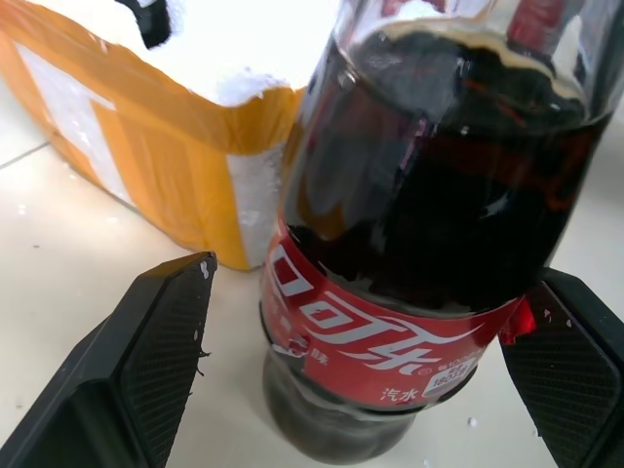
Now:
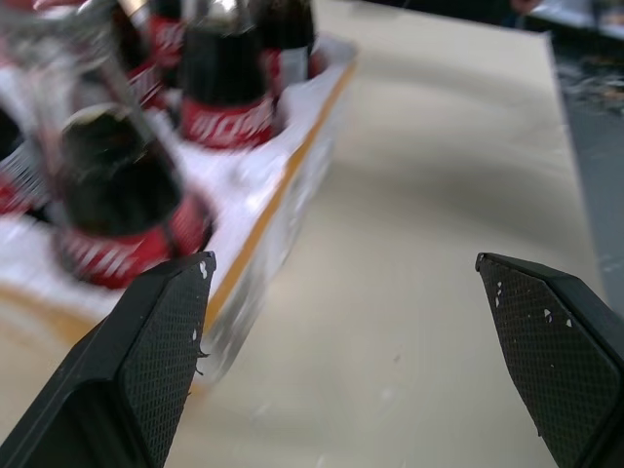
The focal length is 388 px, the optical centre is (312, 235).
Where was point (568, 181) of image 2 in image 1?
out of view
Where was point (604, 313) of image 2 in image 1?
on the gripper
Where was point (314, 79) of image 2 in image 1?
out of view
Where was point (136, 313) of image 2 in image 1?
on the gripper
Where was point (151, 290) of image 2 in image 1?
on the gripper
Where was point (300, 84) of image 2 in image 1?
out of view
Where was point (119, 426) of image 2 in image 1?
on the gripper
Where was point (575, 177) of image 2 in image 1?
out of view
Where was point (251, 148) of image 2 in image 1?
out of view
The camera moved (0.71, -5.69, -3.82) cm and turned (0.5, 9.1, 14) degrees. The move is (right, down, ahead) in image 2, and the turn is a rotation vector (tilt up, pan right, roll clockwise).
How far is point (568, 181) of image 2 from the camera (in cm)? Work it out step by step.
Match in image 1: out of view, so can't triangulate
Depth by eye ~ 35.0 cm
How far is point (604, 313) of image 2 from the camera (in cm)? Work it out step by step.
Match in image 1: it moves with the camera, so can't triangulate
Depth by eye ~ 6.5 cm
